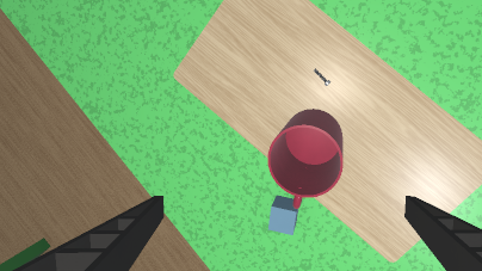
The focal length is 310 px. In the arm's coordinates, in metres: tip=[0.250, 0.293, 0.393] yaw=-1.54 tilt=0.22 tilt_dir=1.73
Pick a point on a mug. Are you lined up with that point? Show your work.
Mug: pixel (307, 155)
Where the gripper would land: (324, 101)
Error right in the image ≈ -0.024 m
Error up in the image ≈ -0.084 m
Image right, in the arm's axes = (cos(yaw), sin(yaw)) = (cos(-1.54), sin(-1.54)) = (0.031, -1.000)
Image up, in the arm's axes = (-sin(yaw), cos(yaw)) = (1.000, 0.031)
Move = error right × image right + error up × image up = -0.024 × (0.031, -1.000) + (-0.084) × (1.000, 0.031) = (-0.085, 0.021) m
Goal = tip + move = (0.250, 0.293) + (-0.085, 0.021) = (0.165, 0.314) m
Length of the move = √((-0.085)² + 0.021²) = 0.088 m
Lined up (within 0.02 m)? 0.088 ≥ 0.02, so no
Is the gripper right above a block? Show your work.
Block: pixel (283, 215)
Where the gripper would land: (324, 101)
Error right in the image ≈ -0.054 m
Error up in the image ≈ -0.168 m
Image right, in the arm's axes = (cos(yaw), sin(yaw)) = (cos(-1.54), sin(-1.54)) = (0.031, -1.000)
Image up, in the arm's axes = (-sin(yaw), cos(yaw)) = (1.000, 0.031)
Move = error right × image right + error up × image up = -0.054 × (0.031, -1.000) + (-0.168) × (1.000, 0.031) = (-0.170, 0.049) m
Goal = tip + move = (0.250, 0.293) + (-0.170, 0.049) = (0.080, 0.342) m
Length of the move = √((-0.170)² + 0.049²) = 0.177 m
Lined up (within 0.02 m)? 0.177 ≥ 0.02, so no
